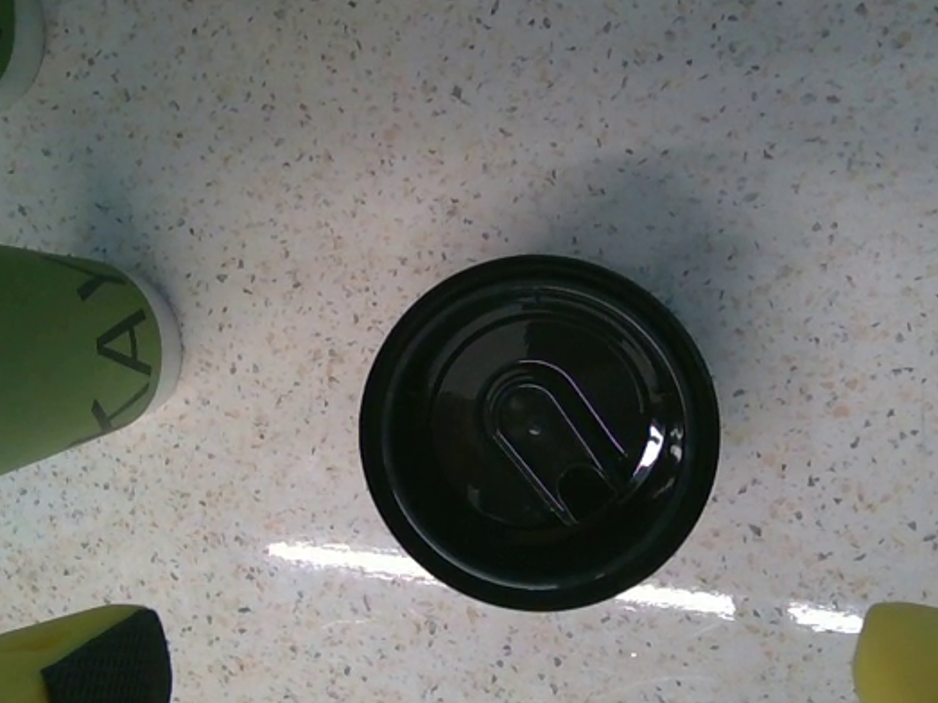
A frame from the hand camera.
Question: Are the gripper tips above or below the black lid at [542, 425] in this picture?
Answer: below

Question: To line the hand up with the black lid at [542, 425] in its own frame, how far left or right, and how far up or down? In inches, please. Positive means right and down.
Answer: (0.4, 0.9)

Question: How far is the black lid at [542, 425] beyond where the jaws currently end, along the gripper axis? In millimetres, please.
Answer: 97

